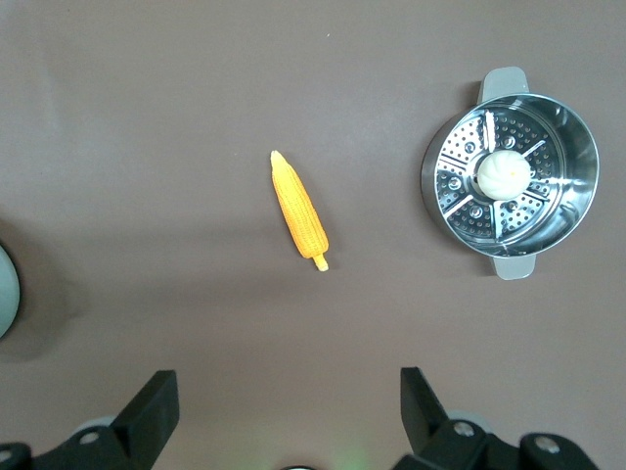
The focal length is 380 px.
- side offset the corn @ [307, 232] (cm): right: 0.3
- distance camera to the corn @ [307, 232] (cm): 59.6
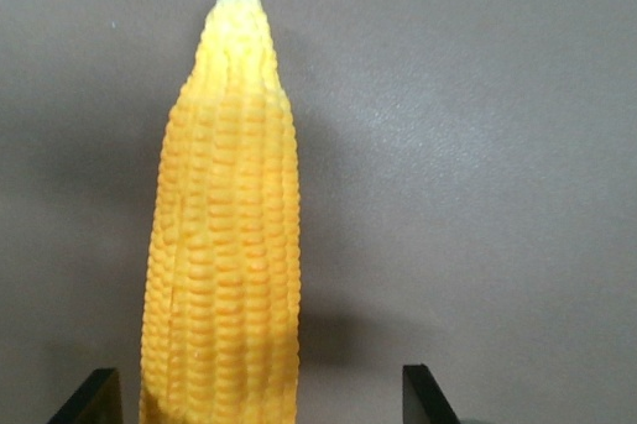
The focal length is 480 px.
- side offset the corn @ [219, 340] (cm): left: 0.9
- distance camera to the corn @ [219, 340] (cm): 12.5
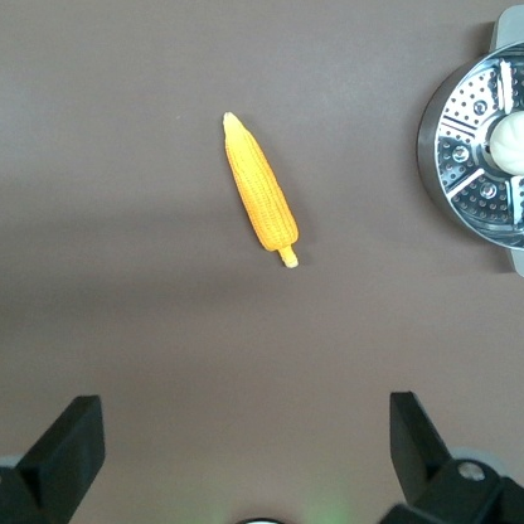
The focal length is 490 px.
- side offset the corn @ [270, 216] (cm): right: 0.3
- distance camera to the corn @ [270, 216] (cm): 59.5
